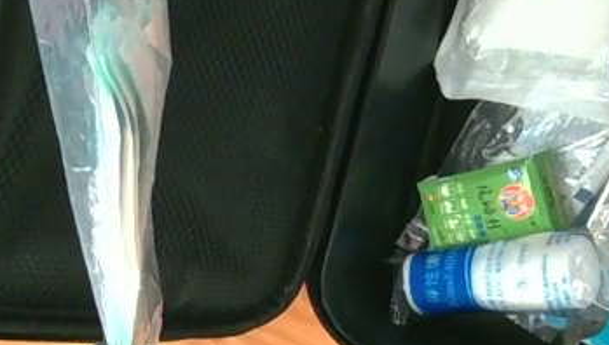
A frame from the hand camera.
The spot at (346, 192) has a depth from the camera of 34.4cm.
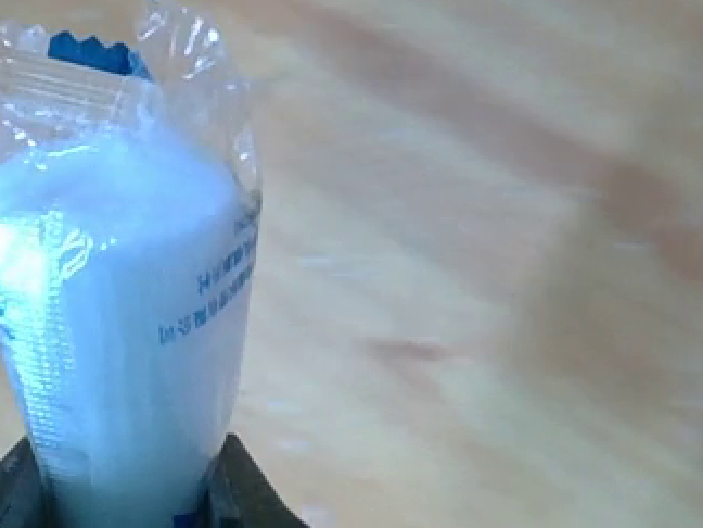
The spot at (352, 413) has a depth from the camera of 26.9cm.
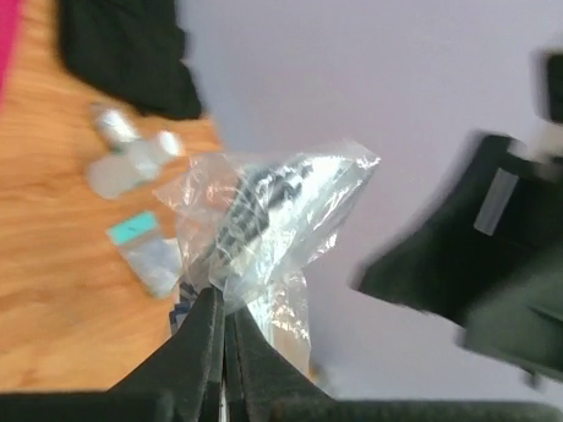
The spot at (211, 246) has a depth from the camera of 13.5cm.
